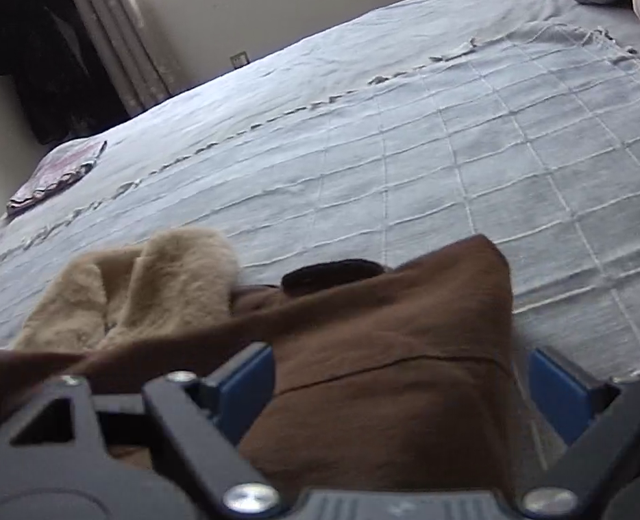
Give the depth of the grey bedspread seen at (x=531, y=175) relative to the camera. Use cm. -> 38.0
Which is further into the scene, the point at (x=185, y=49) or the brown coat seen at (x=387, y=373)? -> point at (x=185, y=49)
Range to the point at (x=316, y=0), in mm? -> 2111
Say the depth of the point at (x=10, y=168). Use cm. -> 202.4
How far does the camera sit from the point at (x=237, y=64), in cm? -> 229.9
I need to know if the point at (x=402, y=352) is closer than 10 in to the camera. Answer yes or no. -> yes
